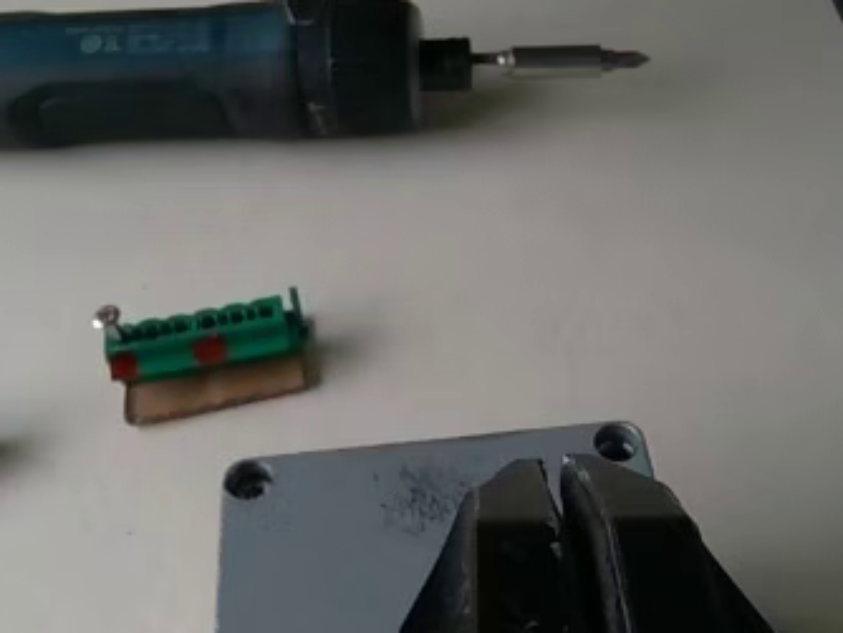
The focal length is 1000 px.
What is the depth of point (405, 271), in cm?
26.8
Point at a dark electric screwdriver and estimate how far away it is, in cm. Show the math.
Position in the image: (13, 81)
Edge pixels: (241, 7), (245, 135)
Size in pixels = √((245 − 241)² + (135 − 7)²) = 128 px
Physical size ≈ 3.5 cm
Depth = focal length × physical size / size in pixels = 1000 × 3.5 / 128 = 27.3 cm
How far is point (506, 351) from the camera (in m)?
0.25
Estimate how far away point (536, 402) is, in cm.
24.3
